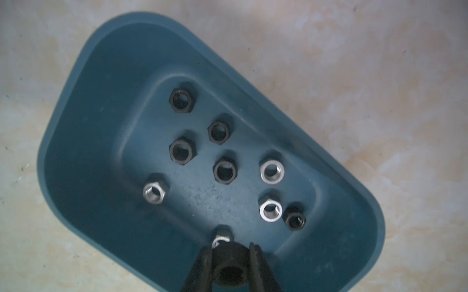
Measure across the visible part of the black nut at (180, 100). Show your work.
Physical size ≈ 2.4 cm
Edges: (169, 100), (194, 100)
Apparent size = 194 - 169 = 25 px
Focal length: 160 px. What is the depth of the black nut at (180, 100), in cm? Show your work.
Distance from the camera = focal length * physical size / apparent size = 160 * 2.4 / 25 = 15.4 cm
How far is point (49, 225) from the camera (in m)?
0.209
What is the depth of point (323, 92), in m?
0.160
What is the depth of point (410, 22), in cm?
14.5
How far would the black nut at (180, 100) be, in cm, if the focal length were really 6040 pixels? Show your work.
Distance from the camera = focal length * physical size / apparent size = 6040 * 2.4 / 25 = 579.8 cm
